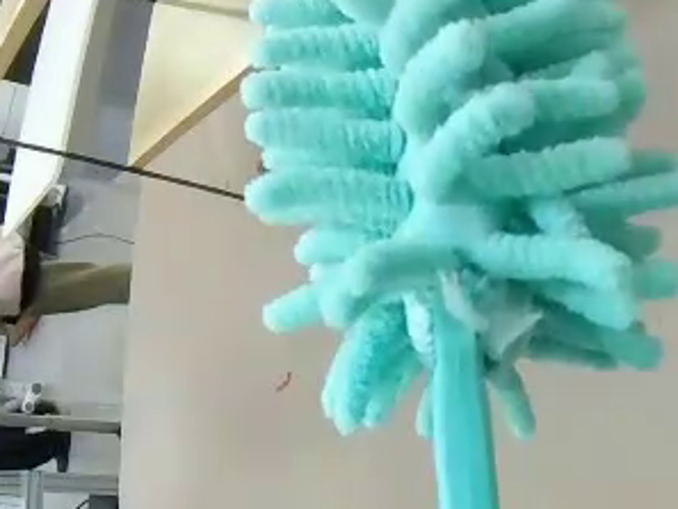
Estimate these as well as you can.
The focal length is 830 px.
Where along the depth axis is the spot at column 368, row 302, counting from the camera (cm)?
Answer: 14.1cm
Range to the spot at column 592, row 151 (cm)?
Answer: 13.4cm
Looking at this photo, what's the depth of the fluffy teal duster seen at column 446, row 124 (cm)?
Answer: 13.8cm
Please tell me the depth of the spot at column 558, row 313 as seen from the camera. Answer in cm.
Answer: 14.3cm
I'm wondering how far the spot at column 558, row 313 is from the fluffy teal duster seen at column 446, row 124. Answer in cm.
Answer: 3.9cm
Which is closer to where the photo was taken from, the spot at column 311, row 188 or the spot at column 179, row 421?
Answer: the spot at column 311, row 188
